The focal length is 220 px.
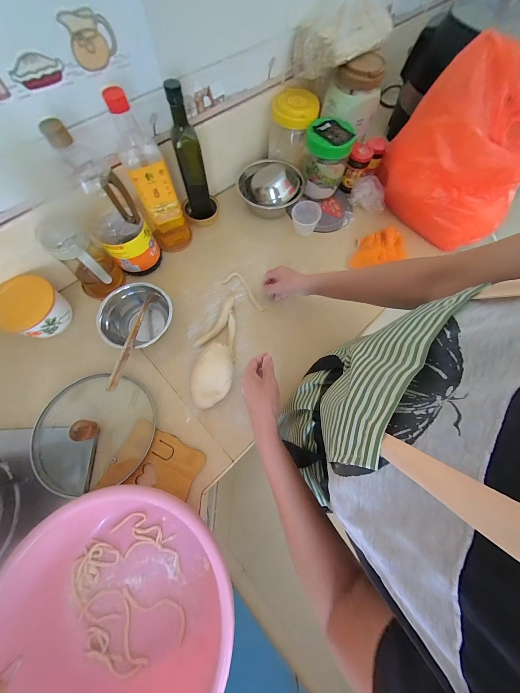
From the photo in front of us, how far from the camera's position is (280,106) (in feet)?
1.894

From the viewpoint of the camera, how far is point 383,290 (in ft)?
1.286

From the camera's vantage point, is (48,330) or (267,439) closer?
(267,439)

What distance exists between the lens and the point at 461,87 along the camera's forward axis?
398 millimetres

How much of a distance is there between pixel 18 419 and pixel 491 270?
0.831m

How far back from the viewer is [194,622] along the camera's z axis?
0.369 m

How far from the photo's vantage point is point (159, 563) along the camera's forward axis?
15.11 inches

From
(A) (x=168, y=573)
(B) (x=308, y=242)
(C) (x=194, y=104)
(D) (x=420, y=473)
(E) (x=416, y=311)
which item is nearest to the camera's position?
(D) (x=420, y=473)

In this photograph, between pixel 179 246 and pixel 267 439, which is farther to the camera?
pixel 179 246

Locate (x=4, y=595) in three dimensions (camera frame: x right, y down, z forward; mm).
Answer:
(-381, 372, 335)

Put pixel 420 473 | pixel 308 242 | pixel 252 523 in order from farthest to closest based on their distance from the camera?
pixel 252 523
pixel 308 242
pixel 420 473

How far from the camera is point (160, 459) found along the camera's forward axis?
0.440 m

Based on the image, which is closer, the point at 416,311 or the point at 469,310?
the point at 469,310

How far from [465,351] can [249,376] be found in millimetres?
259

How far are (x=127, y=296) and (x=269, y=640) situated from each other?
58.37 inches

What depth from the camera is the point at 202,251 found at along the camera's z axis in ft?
2.054

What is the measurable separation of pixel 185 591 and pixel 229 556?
83.0 centimetres

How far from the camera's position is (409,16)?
72.8cm

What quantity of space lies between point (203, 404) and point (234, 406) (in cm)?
6.6

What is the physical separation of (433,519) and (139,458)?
46.7cm

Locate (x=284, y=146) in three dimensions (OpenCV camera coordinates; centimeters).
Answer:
(7.1, -57.7, 64.9)

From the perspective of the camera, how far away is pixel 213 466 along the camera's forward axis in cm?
44.2

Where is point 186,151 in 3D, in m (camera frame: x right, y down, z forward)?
(-0.159, -0.421, 0.486)
